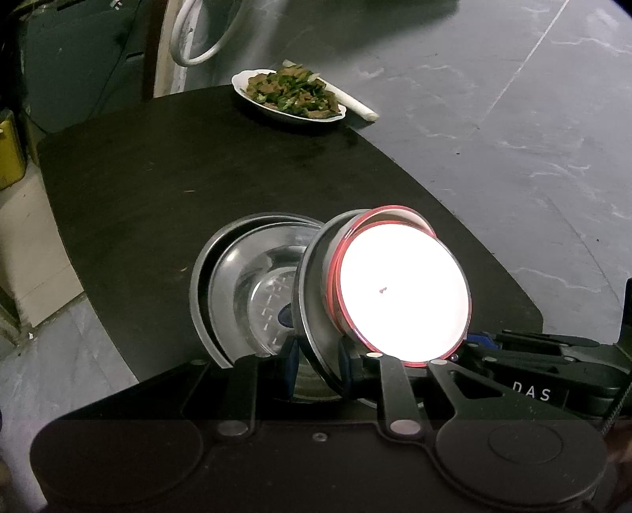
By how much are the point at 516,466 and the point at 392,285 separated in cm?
12.5

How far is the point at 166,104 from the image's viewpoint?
13.76 inches

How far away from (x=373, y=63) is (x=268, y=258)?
400 millimetres

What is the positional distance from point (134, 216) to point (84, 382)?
0.816m

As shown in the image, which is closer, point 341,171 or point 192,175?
point 192,175

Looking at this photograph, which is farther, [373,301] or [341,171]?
[341,171]

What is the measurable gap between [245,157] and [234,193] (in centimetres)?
7.0

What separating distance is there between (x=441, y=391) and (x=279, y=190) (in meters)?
0.297

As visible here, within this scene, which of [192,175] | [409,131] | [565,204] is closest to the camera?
[192,175]

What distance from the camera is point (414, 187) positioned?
18.13 inches

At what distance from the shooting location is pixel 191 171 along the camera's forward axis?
0.296 meters

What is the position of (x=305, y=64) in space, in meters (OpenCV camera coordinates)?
(-0.027, -0.403, 0.479)

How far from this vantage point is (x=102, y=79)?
614 millimetres

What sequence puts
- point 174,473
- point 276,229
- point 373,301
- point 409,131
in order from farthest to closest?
point 409,131
point 276,229
point 373,301
point 174,473

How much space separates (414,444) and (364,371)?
5.1 cm

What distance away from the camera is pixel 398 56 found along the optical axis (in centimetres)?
37.8

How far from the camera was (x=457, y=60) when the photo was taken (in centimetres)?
32.8

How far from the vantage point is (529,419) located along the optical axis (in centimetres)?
5.2

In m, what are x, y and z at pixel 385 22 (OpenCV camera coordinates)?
(0.108, -0.407, 0.351)

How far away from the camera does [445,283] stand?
168mm

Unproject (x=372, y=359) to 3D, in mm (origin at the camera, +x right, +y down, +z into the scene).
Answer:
(19, 33, 104)

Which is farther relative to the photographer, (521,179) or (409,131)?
(409,131)

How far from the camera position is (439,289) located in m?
0.166
